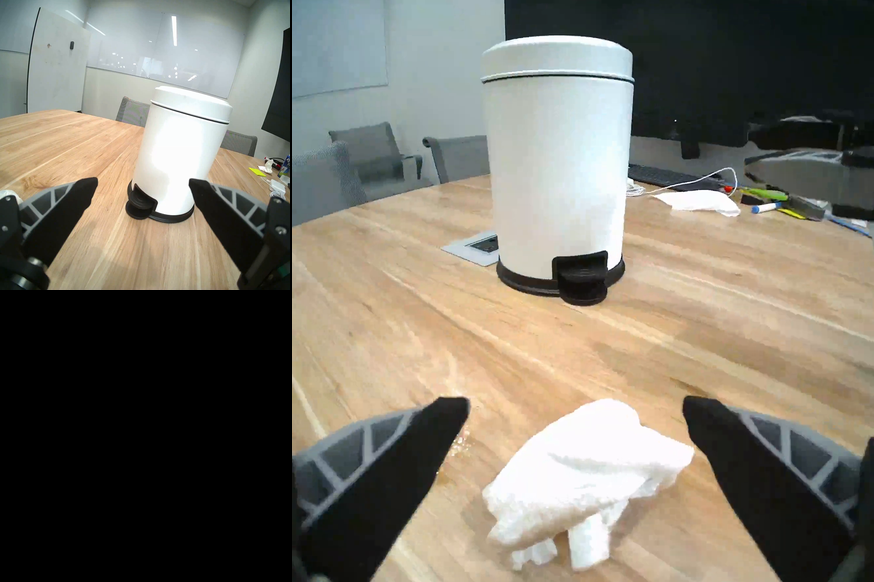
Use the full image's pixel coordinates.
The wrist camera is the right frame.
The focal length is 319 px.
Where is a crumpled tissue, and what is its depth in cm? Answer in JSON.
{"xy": [583, 480], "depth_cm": 15.4}
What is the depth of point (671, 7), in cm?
80.0
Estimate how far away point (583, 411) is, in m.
0.174
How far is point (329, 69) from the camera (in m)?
1.653
